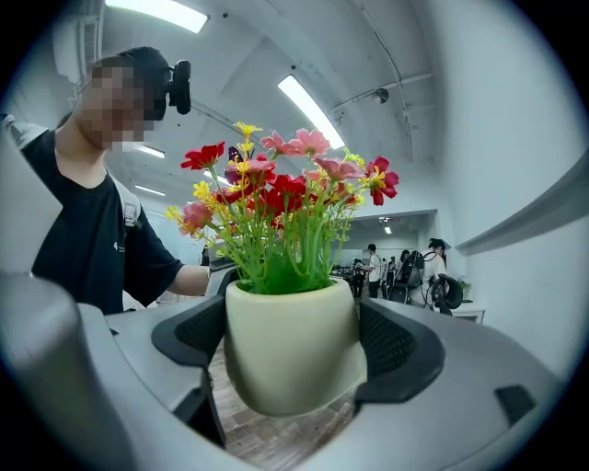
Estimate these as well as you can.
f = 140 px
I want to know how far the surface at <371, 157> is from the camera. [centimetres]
Looks like 242.4 centimetres.
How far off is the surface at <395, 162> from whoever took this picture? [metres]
Roughly 2.288 metres.
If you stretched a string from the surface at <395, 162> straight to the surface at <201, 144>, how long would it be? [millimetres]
roughly 4507 millimetres
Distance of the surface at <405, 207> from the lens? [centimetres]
Estimated at 212.5 centimetres.
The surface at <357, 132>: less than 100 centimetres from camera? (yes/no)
no
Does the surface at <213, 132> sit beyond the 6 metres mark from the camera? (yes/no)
no
